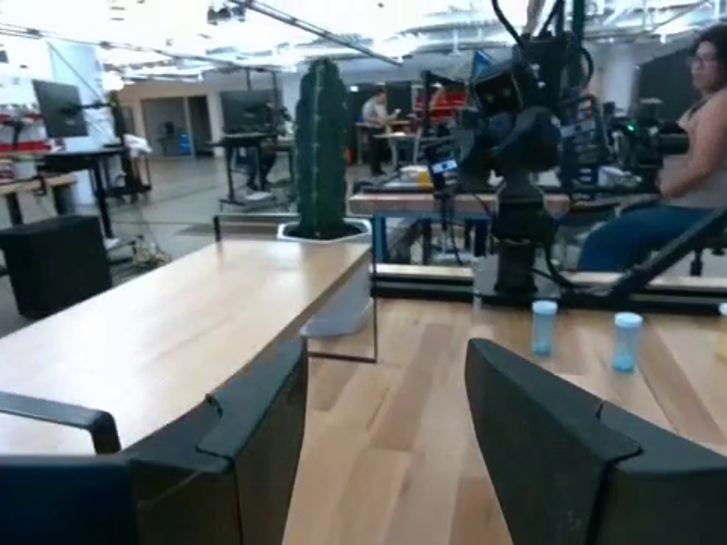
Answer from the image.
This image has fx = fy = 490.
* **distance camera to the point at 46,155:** 341.6 cm
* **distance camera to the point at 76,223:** 312.3 cm
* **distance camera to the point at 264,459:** 6.8 cm
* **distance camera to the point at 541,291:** 73.5 cm
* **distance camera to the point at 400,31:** 428.2 cm
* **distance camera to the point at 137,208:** 465.7 cm
